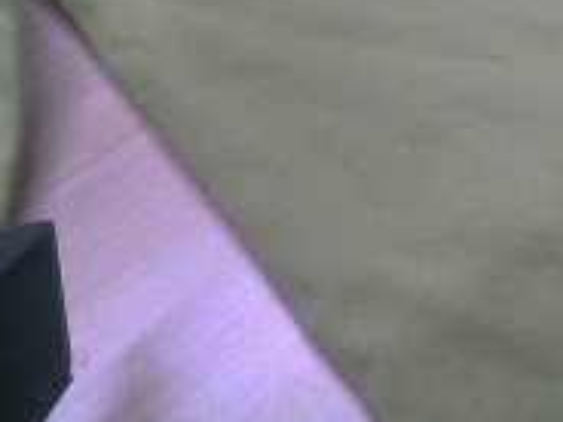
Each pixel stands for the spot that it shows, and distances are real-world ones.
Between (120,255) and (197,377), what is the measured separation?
28 millimetres

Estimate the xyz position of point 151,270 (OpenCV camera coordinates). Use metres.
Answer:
(-0.024, 0.011, 0.125)

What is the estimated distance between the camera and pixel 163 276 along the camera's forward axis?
12.4 cm

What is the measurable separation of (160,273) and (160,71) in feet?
0.149

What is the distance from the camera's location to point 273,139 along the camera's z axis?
0.135m

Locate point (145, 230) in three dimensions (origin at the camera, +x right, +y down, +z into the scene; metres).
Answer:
(-0.026, 0.004, 0.128)

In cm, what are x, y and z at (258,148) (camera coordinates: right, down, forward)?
(-0.5, -1.3, 13.4)

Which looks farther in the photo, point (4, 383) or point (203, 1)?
point (203, 1)

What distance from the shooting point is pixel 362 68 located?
142 millimetres

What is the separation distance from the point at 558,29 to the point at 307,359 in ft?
0.306

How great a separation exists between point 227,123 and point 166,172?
0.053 feet

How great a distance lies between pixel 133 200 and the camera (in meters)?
0.131

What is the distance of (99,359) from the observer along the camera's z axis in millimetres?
118

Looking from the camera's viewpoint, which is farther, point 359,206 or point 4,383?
point 359,206

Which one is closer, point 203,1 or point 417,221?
point 417,221

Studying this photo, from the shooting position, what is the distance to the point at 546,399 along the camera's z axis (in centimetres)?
11.1

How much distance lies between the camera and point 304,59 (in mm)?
143

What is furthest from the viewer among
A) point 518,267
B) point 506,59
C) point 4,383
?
point 506,59

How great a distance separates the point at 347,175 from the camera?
13.1cm

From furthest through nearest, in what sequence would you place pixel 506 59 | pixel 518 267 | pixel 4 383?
pixel 506 59, pixel 518 267, pixel 4 383

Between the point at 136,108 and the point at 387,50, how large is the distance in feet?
0.183

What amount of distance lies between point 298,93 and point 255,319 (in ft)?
0.161

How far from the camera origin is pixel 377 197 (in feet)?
0.423
